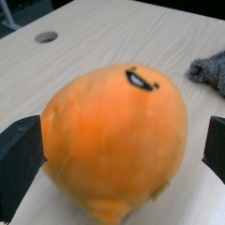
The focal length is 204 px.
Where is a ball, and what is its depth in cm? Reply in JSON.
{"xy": [113, 141], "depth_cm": 13.7}
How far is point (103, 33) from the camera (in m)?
0.42
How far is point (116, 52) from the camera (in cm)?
37.7
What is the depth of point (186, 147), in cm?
23.8
